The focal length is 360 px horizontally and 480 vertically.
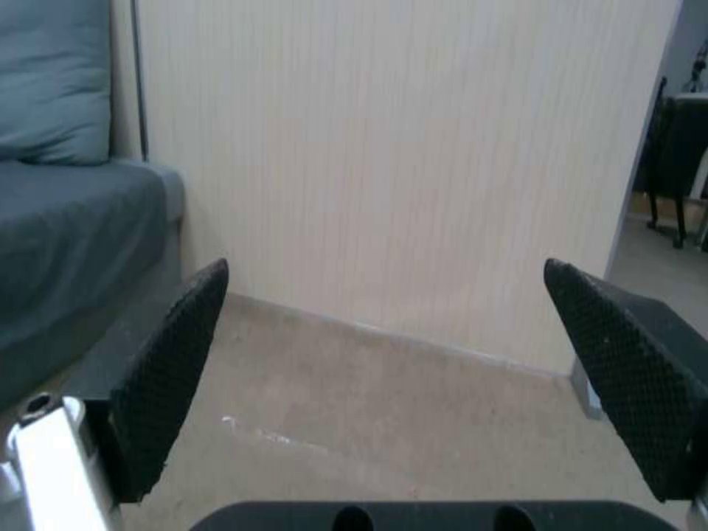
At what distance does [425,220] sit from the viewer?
37.62 inches

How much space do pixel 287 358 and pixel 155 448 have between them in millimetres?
873

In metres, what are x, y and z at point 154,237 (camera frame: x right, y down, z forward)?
(-0.549, -0.058, 0.978)

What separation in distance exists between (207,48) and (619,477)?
1219 millimetres

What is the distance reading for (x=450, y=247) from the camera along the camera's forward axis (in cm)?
95.8

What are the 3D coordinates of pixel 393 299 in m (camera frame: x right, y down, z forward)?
(0.106, 0.073, 1.043)

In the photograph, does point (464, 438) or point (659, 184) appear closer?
point (464, 438)

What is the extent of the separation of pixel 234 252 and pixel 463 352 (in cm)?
72.2

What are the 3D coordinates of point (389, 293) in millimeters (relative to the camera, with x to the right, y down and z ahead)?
(94, 60, 1041)

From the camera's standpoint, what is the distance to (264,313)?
1078 millimetres

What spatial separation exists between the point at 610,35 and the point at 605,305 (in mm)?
865

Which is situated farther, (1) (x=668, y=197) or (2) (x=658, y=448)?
(1) (x=668, y=197)

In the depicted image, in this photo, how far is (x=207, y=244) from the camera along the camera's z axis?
1135 mm

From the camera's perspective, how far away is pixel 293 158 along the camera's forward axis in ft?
3.268

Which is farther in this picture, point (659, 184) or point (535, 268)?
point (659, 184)

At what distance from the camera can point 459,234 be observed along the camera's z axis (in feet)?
3.090

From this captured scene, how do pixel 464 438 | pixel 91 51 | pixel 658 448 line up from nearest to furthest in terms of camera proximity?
1. pixel 658 448
2. pixel 464 438
3. pixel 91 51

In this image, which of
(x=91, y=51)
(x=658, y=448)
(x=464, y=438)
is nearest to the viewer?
(x=658, y=448)

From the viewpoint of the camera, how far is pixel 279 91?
0.951 metres

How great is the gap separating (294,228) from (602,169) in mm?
779

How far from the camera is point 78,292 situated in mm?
759

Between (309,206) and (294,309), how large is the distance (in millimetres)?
253

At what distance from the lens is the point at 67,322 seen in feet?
2.474
